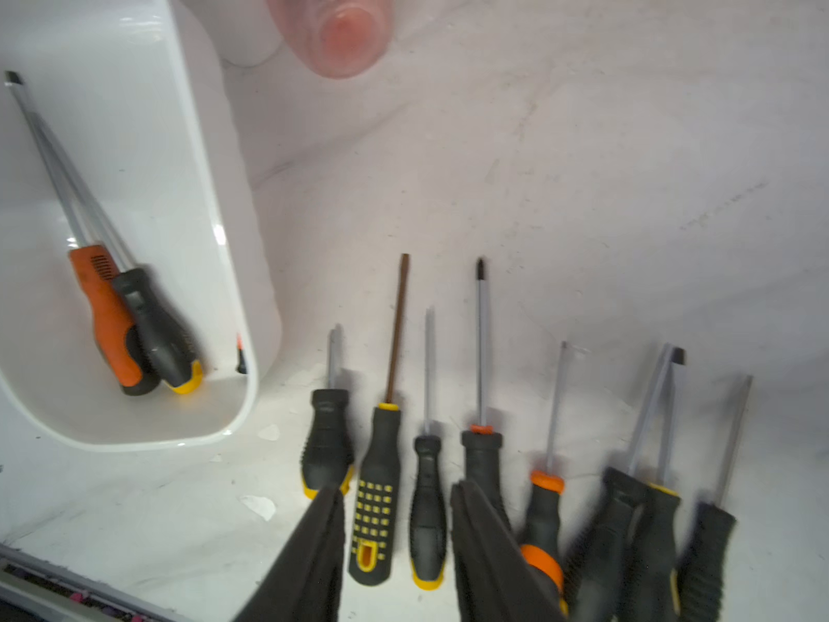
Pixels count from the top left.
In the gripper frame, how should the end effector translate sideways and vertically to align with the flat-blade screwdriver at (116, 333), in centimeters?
left 19.1, then down 3.2

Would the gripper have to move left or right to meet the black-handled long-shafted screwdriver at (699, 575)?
right

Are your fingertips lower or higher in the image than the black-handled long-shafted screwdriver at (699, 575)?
Higher

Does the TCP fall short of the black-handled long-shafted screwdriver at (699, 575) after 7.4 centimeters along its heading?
No

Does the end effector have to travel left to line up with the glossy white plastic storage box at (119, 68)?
Yes

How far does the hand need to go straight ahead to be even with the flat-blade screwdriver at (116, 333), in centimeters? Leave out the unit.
13.9

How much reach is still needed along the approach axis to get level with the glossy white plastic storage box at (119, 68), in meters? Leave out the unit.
0.186

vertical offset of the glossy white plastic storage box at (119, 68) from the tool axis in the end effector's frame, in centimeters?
up 11.5

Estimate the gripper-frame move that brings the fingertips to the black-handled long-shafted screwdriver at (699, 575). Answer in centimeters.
right 15.4, then down 10.6, then forward 4.1

